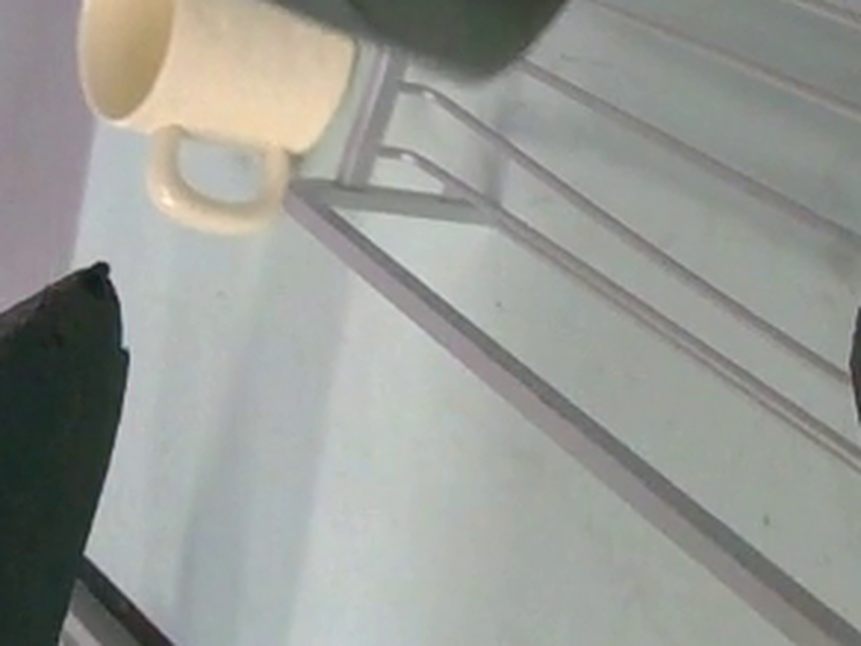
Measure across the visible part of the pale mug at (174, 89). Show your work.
Real size ~ 10.8 cm
Edges: (79, 46), (305, 149)
Size in the image = sqrt((305 - 79)**2 + (149 - 46)**2) = 248 px
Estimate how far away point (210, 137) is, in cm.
53.4
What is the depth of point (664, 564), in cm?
39.5
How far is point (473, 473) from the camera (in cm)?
46.5
